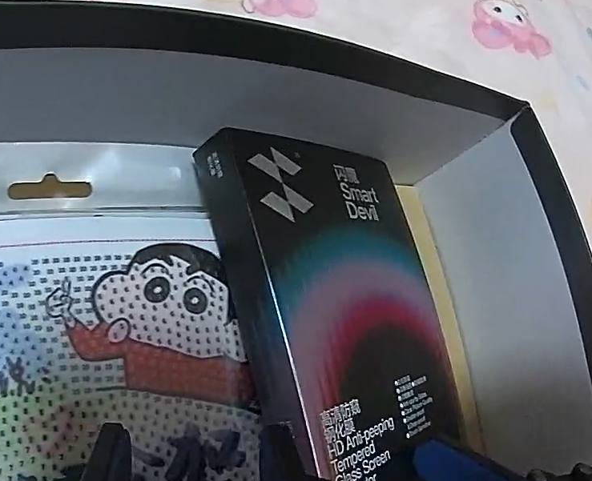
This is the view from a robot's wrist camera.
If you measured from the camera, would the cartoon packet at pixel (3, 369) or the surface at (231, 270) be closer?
The cartoon packet at pixel (3, 369).

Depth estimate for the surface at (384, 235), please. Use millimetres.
It's about 205 millimetres away.

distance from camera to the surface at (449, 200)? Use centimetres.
It's roughly 26.0 centimetres from the lens.

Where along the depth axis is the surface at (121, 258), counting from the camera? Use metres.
It's about 0.145 metres away.

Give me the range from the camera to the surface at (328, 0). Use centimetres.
Somewhere near 30.4 centimetres.

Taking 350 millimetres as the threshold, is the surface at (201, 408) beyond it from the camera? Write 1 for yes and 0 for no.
0

